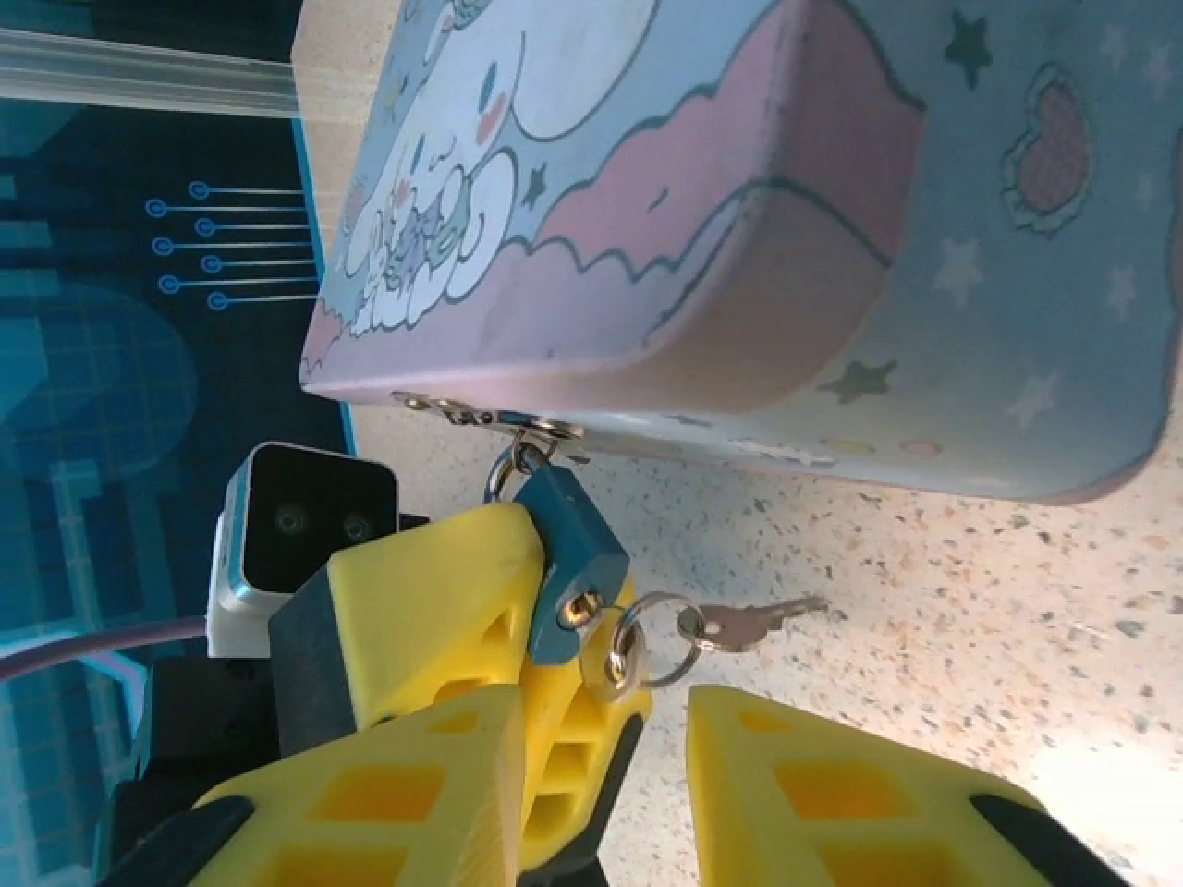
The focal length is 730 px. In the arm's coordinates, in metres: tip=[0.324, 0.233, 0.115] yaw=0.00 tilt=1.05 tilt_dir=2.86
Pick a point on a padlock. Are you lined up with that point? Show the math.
Padlock: at (570, 546)
Going straight down, the gripper lands at: (1049, 561)
Gap right in the picture ~ -0.024 m
Gap up in the picture ~ 0.014 m
Picture right, in the arm's axes = (cos(yaw), sin(yaw)) = (cos(0.00), sin(0.00)) = (1.000, 0.000)
Picture up, in the arm's axes = (-sin(yaw), cos(yaw)) = (0.000, 1.000)
Move = gap right * picture right + gap up * picture up = -0.024 * (1.000, 0.000) + 0.014 * (0.000, 1.000) = (-0.024, 0.014) m
New position = tip + move = (0.324, 0.233) + (-0.024, 0.014) = (0.300, 0.247) m
Distance to move = sqrt((-0.024)**2 + 0.014**2) = 0.028 m
Lined up (within 0.02 m)? 0.028 >= 0.02, so no
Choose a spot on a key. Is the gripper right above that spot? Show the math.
Key: at (625, 655)
Going straight down, the gripper lands at: (1049, 561)
Gap right in the picture ~ -0.024 m
Gap up in the picture ~ -0.008 m
Picture right, in the arm's axes = (cos(yaw), sin(yaw)) = (cos(0.00), sin(0.00)) = (1.000, 0.000)
Picture up, in the arm's axes = (-sin(yaw), cos(yaw)) = (0.000, 1.000)
Move = gap right * picture right + gap up * picture up = -0.024 * (1.000, 0.000) + (-0.008) * (0.000, 1.000) = (-0.024, -0.008) m
New position = tip + move = (0.324, 0.233) + (-0.024, -0.008) = (0.300, 0.225) m
Distance to move = sqrt((-0.024)**2 + (-0.008)**2) = 0.025 m
Lined up (within 0.02 m)? 0.025 >= 0.02, so no
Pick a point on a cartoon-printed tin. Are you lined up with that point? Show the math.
Cartoon-printed tin: at (740, 241)
Going straight down, the gripper lands at: (1049, 561)
Gap right in the picture ~ 0.031 m, ignoring height (the point only appears left of the landing spot because of the viewpoint)
Gap up in the picture ~ 0.057 m
Picture right, in the arm's axes = (cos(yaw), sin(yaw)) = (cos(0.00), sin(0.00)) = (1.000, 0.000)
Picture up, in the arm's axes = (-sin(yaw), cos(yaw)) = (0.000, 1.000)
Move = gap right * picture right + gap up * picture up = 0.031 * (1.000, 0.000) + 0.057 * (0.000, 1.000) = (0.031, 0.057) m
New position = tip + move = (0.324, 0.233) + (0.031, 0.057) = (0.355, 0.290) m
Distance to move = sqrt(0.031**2 + 0.057**2) = 0.065 m
Lined up (within 0.02 m)? 0.065 >= 0.02, so no
